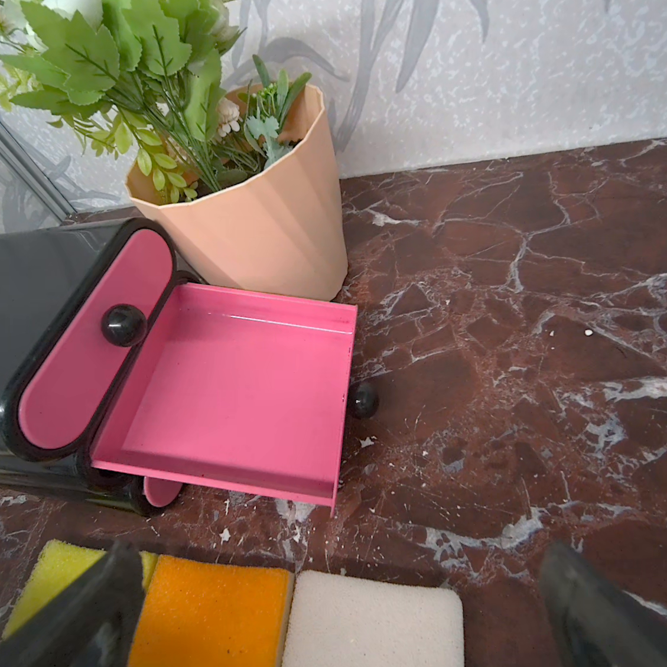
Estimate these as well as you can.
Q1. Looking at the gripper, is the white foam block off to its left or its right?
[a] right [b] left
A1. a

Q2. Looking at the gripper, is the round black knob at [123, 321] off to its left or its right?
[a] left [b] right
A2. a

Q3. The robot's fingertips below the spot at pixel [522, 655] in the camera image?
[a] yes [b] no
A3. b

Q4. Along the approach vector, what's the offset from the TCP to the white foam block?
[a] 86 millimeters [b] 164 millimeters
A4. a

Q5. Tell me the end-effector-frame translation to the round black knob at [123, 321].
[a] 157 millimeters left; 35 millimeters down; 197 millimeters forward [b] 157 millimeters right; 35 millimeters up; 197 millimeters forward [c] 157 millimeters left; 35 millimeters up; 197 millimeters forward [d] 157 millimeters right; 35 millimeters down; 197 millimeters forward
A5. a

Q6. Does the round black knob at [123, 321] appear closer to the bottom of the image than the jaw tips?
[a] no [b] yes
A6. a

